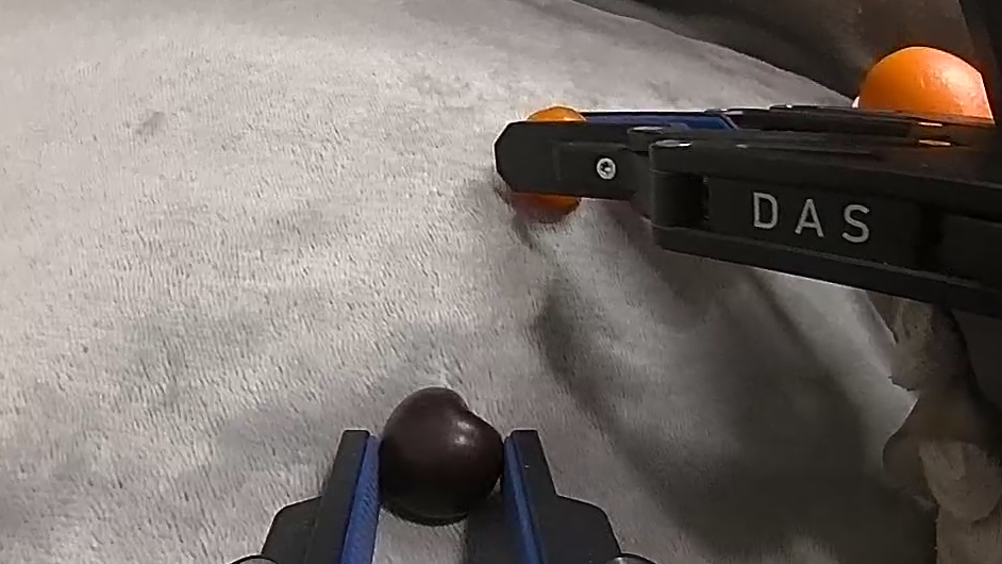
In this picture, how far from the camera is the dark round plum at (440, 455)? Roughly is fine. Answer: About 11 cm from the camera.
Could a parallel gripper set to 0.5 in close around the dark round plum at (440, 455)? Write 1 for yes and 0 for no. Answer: 0
